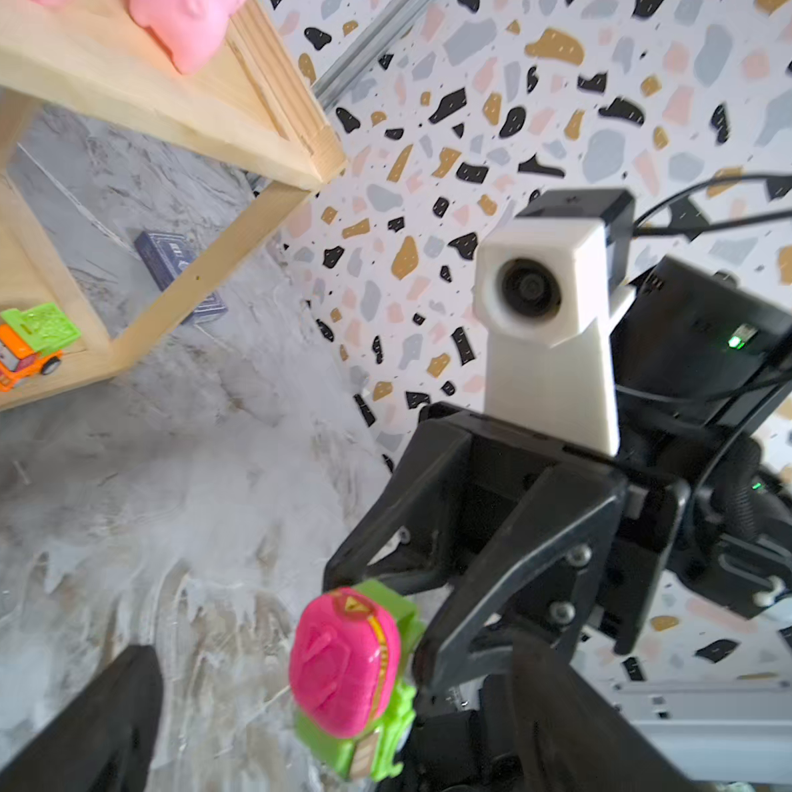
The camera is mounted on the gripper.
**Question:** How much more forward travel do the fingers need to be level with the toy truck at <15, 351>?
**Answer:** 16 centimeters

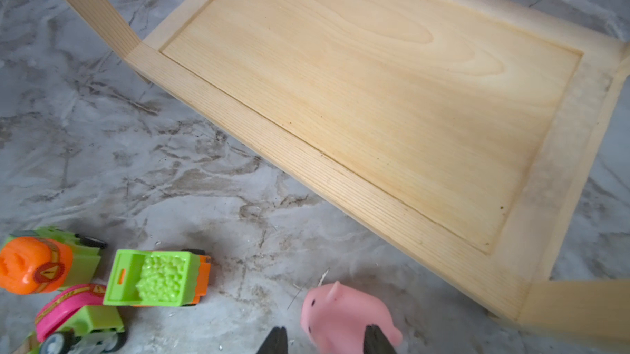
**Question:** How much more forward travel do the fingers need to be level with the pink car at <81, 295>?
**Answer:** 3 centimeters

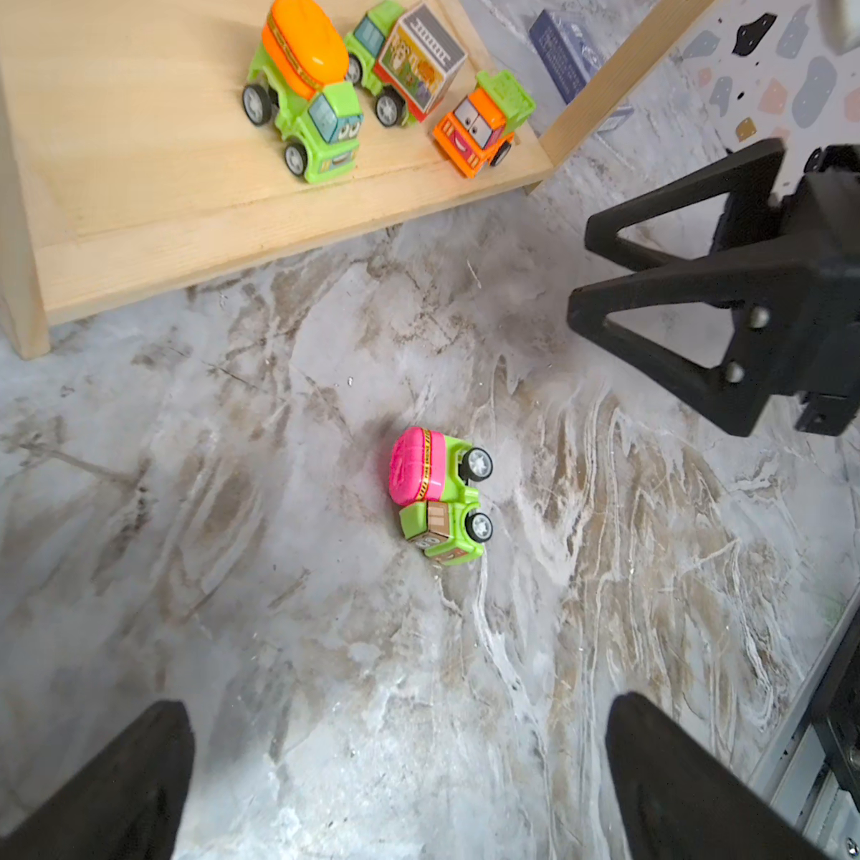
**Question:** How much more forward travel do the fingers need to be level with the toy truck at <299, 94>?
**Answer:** 16 centimeters

